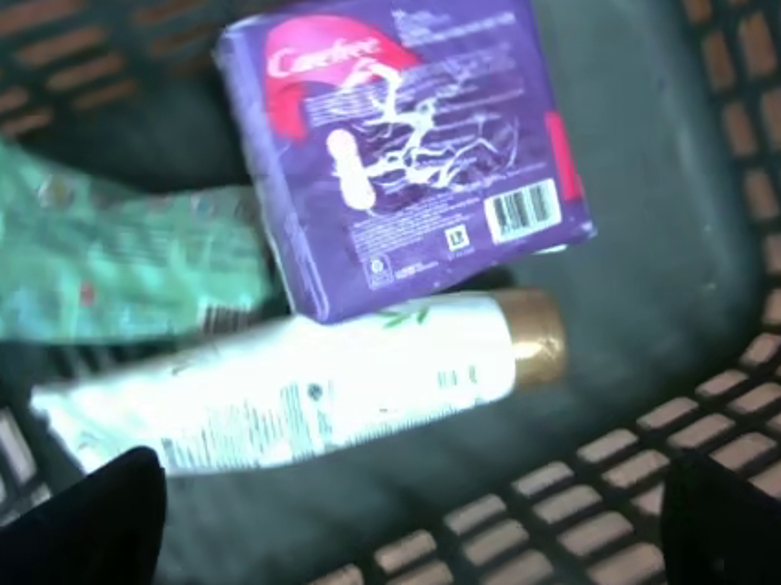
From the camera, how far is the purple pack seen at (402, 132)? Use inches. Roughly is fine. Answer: 9 in
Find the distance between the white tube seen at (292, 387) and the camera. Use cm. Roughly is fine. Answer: 24 cm
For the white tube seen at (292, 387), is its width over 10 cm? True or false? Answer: False
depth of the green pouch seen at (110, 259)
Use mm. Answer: 237 mm
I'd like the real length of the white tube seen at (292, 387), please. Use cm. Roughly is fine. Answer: 21 cm
